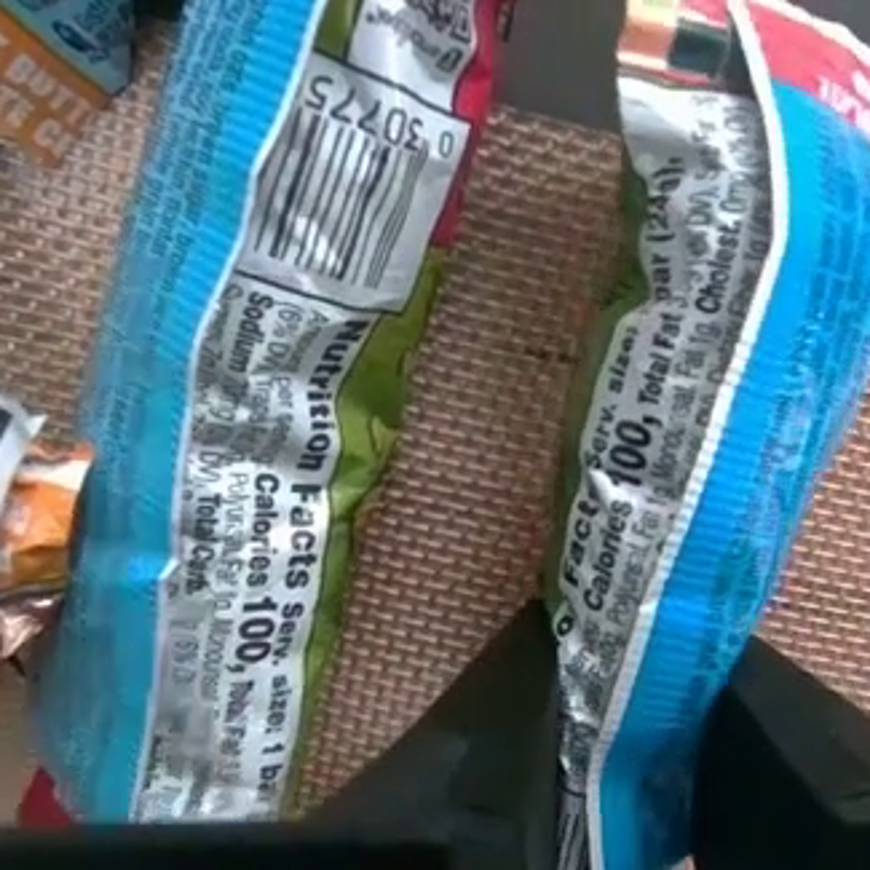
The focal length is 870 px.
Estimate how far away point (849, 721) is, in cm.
7.2
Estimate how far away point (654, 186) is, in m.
0.073
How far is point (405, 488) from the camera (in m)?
0.108
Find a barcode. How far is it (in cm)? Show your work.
Pixel: (338, 183)
Edge pixels: (309, 272), (357, 127)
Size in the image = sqrt((357 - 309)^2 + (272 - 127)^2) = 153 px
True size: about 1.3 cm
Depth = focal length * true size / size in the image = 870 * 1.3 / 153 = 7.4 cm
